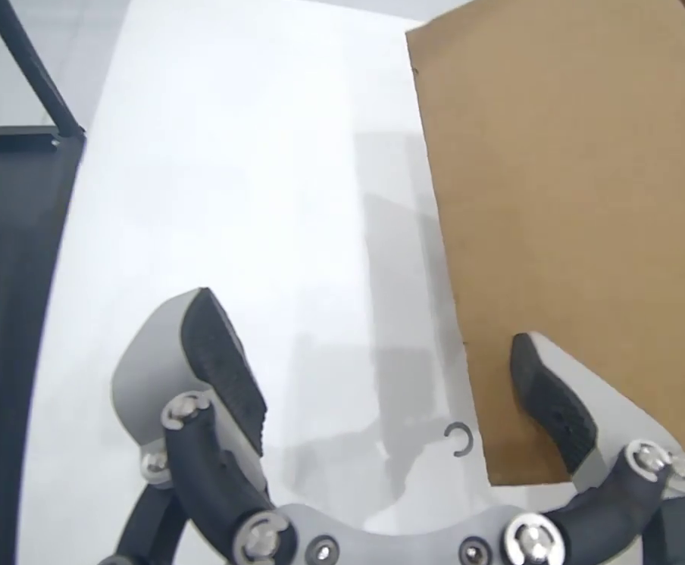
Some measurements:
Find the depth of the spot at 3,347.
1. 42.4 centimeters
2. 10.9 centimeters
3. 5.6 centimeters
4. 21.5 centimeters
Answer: 1
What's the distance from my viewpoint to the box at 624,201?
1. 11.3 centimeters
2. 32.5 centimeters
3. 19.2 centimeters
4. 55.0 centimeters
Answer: 1
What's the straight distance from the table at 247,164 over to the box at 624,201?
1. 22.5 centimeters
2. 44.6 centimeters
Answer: 1
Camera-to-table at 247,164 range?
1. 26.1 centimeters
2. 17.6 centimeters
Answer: 1
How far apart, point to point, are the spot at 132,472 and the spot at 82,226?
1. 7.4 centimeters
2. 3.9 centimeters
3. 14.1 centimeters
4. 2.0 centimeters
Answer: 3
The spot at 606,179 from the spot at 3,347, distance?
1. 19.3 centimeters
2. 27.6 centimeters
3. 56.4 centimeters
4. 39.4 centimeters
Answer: 3
